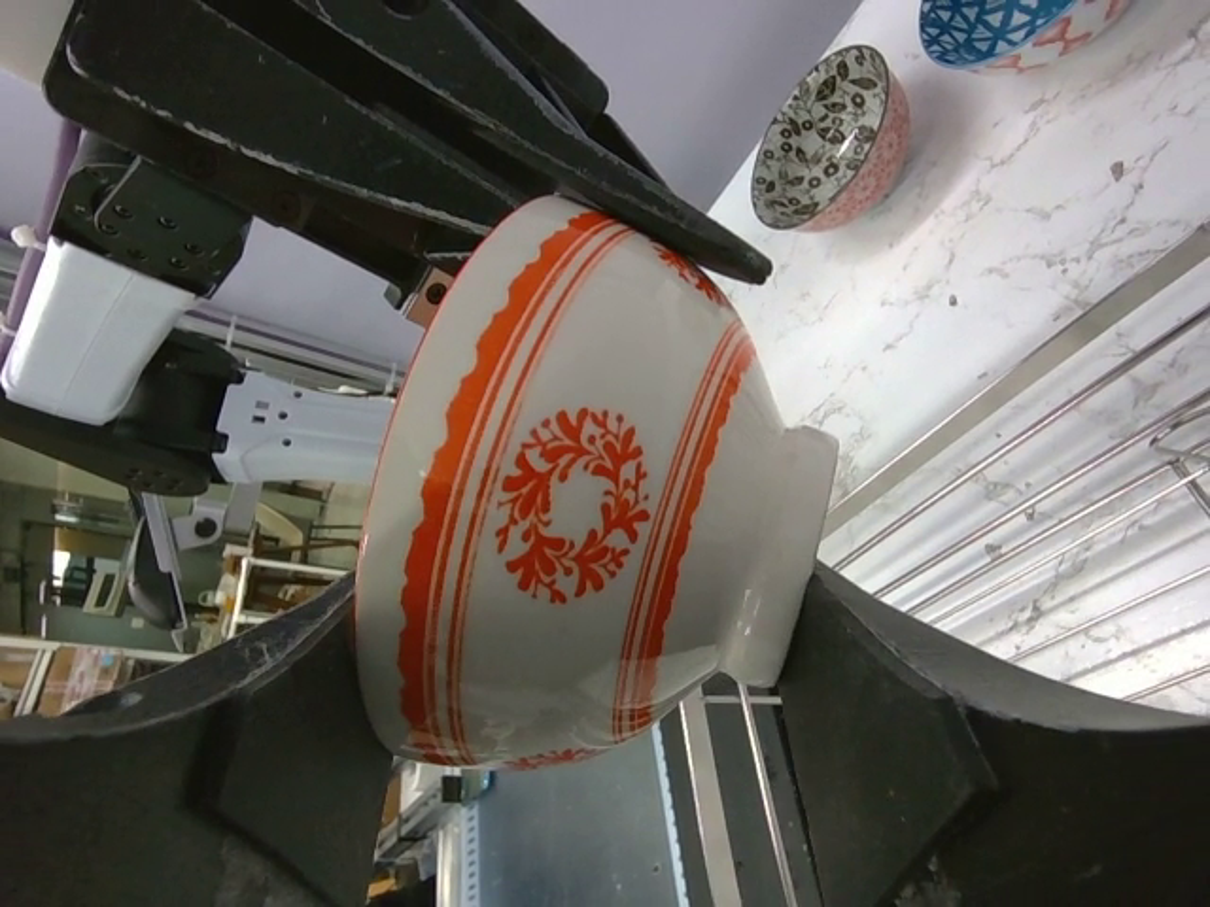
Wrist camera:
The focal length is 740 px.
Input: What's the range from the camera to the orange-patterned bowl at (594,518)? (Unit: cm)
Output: 10.4 centimetres
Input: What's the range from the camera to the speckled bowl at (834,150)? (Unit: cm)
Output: 50.9 centimetres
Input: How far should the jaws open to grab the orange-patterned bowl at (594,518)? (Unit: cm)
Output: 6.8 centimetres
